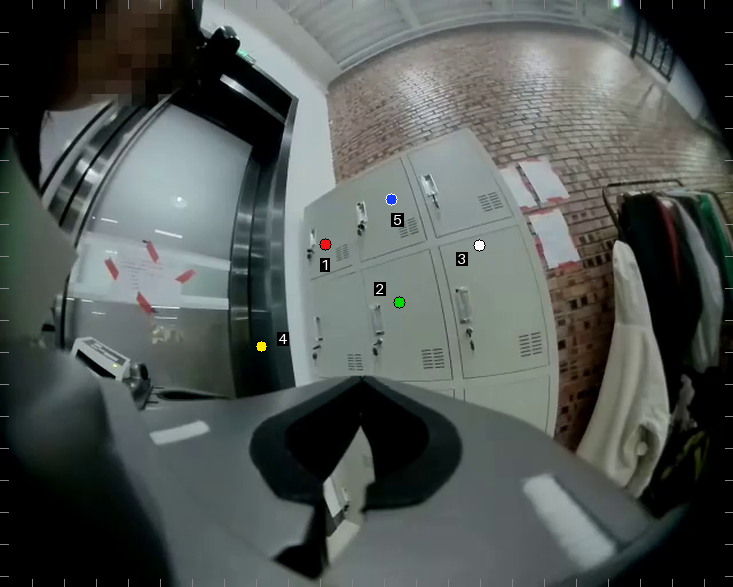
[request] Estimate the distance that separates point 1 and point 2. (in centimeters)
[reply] 44.2
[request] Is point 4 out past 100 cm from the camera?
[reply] no
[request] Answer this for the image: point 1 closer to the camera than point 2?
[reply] no
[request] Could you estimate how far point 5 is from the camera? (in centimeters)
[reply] 62.4
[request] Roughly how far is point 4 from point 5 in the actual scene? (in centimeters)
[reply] 80.8
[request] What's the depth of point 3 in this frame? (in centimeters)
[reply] 46.1
